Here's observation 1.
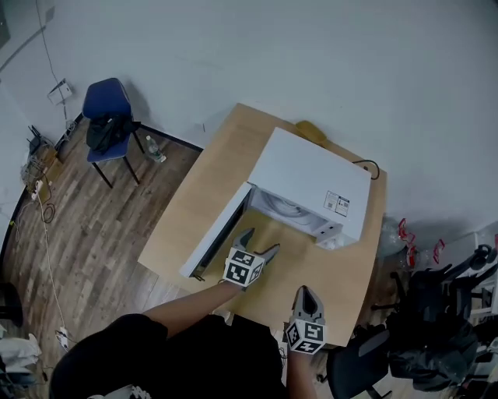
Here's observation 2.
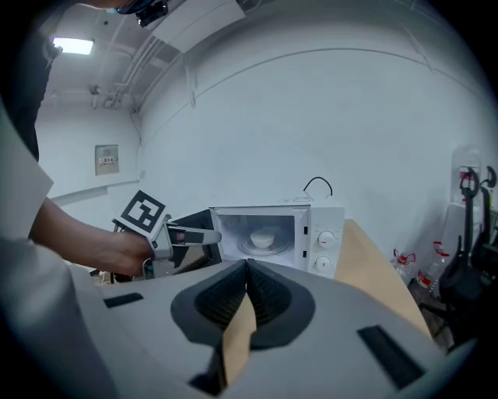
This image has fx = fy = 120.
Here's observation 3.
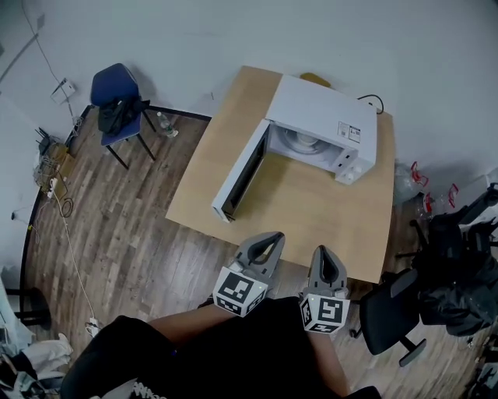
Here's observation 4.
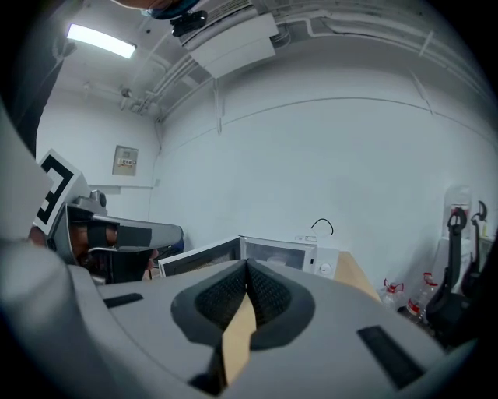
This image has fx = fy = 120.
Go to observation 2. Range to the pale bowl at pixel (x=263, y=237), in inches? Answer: 17.1 inches
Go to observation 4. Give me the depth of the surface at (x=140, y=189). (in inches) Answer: 66.8 inches
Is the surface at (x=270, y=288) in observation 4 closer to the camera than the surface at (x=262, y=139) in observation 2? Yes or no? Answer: Yes
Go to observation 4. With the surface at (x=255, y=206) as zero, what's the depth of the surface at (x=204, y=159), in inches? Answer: 11.7 inches
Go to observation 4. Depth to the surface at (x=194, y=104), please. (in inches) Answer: 60.1 inches
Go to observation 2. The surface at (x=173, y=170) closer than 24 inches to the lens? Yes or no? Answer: No
